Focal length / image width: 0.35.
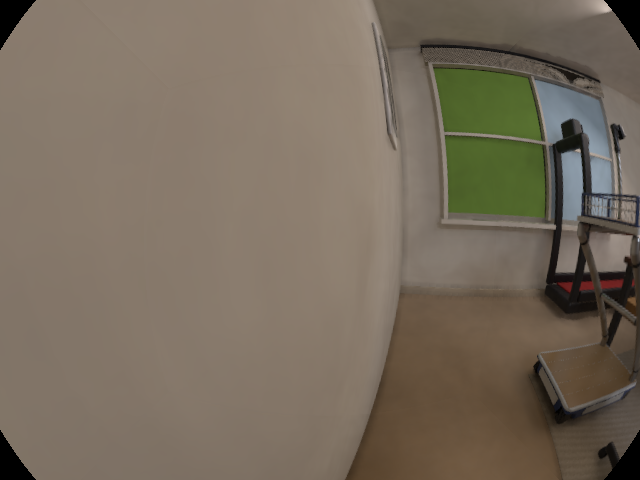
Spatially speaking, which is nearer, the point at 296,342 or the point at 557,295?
the point at 296,342

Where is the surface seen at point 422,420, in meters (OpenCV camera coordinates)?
(0.492, 0.866, 0.750)

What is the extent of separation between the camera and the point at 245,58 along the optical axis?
9.1 cm

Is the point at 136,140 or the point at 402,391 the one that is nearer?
the point at 136,140

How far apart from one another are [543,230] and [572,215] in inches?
18.30

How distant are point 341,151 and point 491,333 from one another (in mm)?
1876

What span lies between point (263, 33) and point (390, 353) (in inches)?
62.98

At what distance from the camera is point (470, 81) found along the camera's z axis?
5.024 feet

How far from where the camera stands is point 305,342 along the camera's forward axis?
17.5 centimetres

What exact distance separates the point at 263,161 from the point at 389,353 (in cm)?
153.3

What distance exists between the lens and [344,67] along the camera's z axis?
0.26 m

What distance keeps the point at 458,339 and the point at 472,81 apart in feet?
8.03

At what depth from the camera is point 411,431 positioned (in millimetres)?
701

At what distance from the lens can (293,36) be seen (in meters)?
0.13

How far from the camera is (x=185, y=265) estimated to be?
75 mm

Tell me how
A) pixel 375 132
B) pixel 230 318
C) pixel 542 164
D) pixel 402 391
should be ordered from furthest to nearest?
pixel 542 164 > pixel 402 391 > pixel 375 132 > pixel 230 318

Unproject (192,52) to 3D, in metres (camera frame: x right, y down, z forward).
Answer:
(-0.055, -0.080, 0.061)

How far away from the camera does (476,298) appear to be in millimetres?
1887

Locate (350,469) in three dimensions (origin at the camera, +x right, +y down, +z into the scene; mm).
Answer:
(122, 918, 553)

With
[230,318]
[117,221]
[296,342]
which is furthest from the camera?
[296,342]

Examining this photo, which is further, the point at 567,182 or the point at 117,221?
the point at 567,182

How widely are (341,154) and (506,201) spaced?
2323 millimetres

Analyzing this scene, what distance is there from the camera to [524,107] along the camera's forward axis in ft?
4.38
